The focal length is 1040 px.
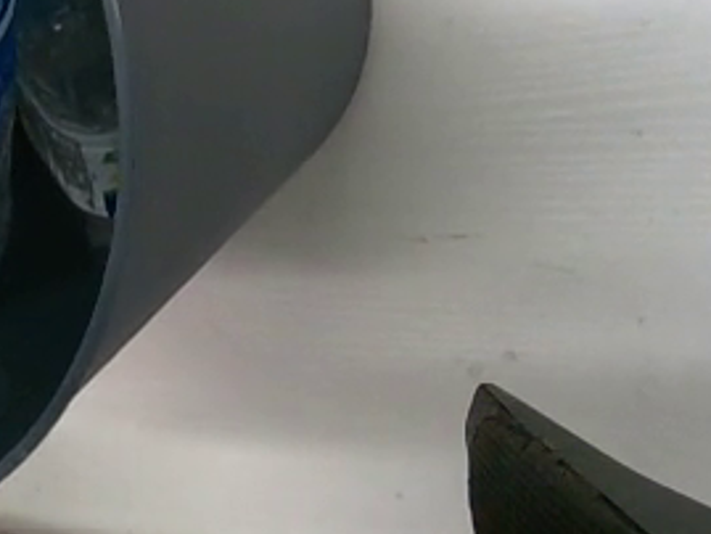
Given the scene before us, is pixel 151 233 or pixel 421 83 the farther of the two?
pixel 421 83

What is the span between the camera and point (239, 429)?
463 mm

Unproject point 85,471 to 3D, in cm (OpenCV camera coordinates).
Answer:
(-13.1, 10.0, 49.1)

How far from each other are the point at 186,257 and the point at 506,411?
0.390ft

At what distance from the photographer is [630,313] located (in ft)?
1.335

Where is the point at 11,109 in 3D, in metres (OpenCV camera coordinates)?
(-0.078, -0.036, 0.229)

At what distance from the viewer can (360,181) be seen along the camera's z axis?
16.38 inches

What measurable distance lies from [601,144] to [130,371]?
0.742 feet

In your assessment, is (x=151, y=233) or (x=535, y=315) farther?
(x=535, y=315)

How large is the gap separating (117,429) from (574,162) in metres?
0.239

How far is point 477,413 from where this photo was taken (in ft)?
0.494

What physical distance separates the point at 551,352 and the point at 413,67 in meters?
0.124

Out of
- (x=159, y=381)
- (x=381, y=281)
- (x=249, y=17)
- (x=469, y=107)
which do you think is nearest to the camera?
(x=249, y=17)

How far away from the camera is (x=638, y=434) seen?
16.55 inches

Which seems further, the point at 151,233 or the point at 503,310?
the point at 503,310

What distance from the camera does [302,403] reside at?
452 millimetres

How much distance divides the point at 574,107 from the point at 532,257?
59 millimetres

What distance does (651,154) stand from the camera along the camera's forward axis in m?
0.388

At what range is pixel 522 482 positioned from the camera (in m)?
0.124

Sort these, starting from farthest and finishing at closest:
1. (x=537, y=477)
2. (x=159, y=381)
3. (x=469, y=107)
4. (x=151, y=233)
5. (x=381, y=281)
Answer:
(x=159, y=381) > (x=381, y=281) > (x=469, y=107) > (x=151, y=233) > (x=537, y=477)

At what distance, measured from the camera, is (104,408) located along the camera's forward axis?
0.478 m

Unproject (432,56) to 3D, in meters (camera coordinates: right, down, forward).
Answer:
(0.028, -0.078, 0.395)
